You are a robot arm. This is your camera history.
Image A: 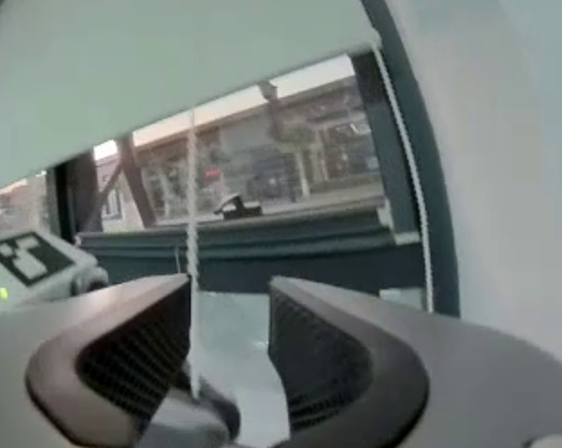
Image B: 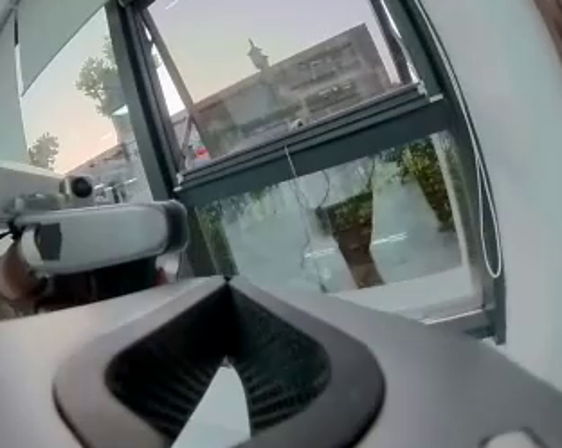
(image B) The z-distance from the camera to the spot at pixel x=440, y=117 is 0.60 m.
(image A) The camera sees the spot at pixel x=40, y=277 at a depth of 0.14 m.
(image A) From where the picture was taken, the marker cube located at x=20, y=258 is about 0.14 m away.
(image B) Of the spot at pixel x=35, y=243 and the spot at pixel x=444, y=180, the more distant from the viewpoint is the spot at pixel x=444, y=180.
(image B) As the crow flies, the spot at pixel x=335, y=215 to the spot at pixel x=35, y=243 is 0.78 m.
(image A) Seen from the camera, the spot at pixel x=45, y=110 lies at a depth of 0.54 m.
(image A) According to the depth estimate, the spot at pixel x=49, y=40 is 0.50 m from the camera.
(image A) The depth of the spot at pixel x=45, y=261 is 0.15 m.
